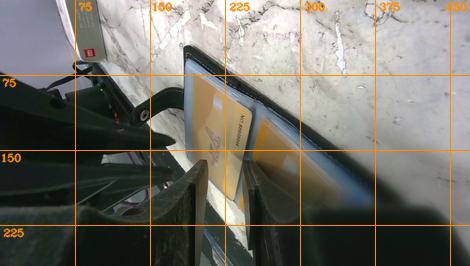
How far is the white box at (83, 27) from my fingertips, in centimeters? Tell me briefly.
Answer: Right now, the white box at (83, 27) is 29.2 cm from the gripper tips.
